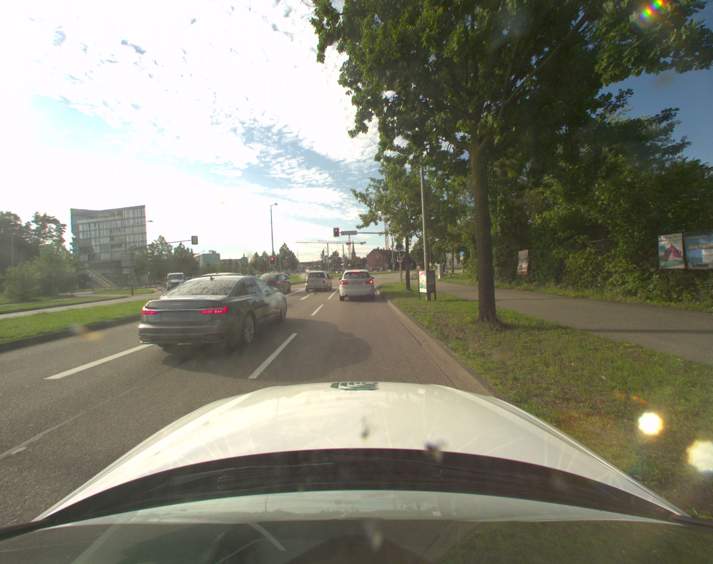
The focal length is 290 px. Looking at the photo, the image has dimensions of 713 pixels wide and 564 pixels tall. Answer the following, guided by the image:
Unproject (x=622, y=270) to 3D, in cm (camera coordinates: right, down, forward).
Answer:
(773, -33, 867)

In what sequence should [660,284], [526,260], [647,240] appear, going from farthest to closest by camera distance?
[526,260] > [647,240] > [660,284]

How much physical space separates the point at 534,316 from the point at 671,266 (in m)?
3.93

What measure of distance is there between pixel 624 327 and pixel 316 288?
696 inches

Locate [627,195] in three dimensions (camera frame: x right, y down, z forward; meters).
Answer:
(7.92, -2.52, 8.66)

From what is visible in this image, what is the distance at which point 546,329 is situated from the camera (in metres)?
6.05

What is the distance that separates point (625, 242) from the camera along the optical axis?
8567 mm

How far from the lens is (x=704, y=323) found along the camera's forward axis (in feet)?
18.4

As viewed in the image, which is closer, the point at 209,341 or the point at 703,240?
the point at 209,341

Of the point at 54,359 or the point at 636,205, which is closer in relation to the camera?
the point at 54,359

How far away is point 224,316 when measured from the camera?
519cm

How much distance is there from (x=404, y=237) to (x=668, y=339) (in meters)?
12.8

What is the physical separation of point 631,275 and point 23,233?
3278 inches

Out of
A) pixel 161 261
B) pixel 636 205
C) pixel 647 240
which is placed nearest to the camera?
pixel 647 240

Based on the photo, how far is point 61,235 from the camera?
57876 millimetres

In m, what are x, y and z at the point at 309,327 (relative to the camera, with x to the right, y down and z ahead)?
(-1.29, 1.21, 7.87)

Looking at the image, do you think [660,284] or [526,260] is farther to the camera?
[526,260]

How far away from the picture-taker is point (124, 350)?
18.8ft

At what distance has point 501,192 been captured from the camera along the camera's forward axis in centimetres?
803

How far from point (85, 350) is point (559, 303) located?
1228 centimetres

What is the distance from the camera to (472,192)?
21.5 ft

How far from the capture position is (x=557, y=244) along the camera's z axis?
39.9ft

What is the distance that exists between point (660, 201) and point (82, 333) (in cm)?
1586
